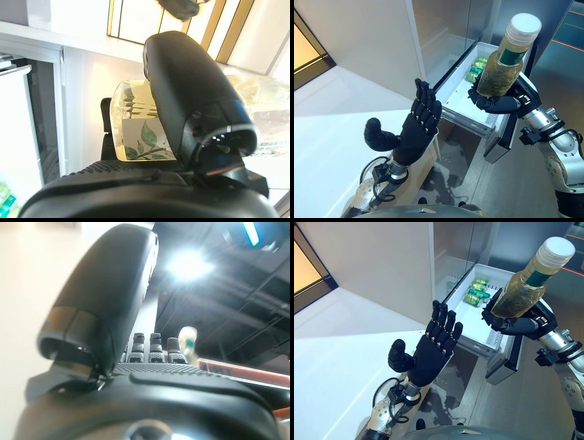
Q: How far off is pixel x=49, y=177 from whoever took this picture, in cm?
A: 57.1
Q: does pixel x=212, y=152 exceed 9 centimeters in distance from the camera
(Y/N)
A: N
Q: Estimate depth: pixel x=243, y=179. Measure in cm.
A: 4.7
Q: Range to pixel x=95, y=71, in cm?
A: 33.8
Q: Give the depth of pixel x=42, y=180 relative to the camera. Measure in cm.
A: 56.6
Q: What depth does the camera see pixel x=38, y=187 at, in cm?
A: 57.7
